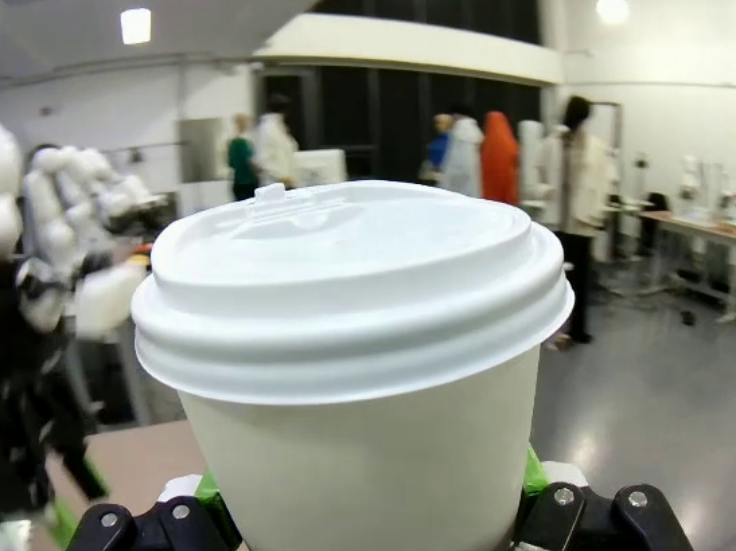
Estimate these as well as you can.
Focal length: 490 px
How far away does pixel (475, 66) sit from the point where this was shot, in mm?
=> 7028 mm, roughly.
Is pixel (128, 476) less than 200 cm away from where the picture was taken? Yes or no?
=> Yes
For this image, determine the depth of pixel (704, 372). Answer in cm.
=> 268.3 cm, roughly.
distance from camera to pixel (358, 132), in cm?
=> Its depth is about 688.2 cm.
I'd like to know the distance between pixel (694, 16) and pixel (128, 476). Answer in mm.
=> Best guess: 7272 mm.
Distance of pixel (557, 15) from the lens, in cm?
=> 713.7 cm or so.
